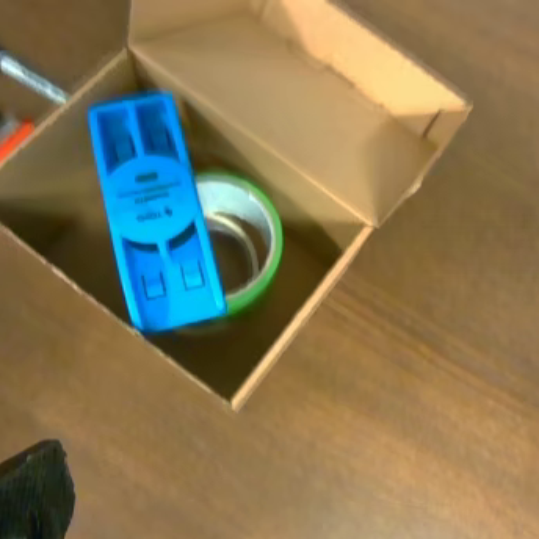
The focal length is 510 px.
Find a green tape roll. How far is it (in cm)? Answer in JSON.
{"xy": [237, 209], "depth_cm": 35.6}
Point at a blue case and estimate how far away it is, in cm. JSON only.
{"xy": [174, 296], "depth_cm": 29.6}
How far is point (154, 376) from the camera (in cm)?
36.5
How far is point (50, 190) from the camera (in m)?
0.337
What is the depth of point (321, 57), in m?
0.397
